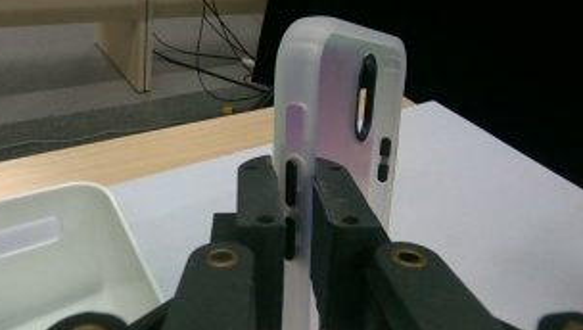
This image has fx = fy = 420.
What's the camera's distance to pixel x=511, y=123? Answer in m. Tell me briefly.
Close to 1.08 metres.
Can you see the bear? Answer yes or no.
no
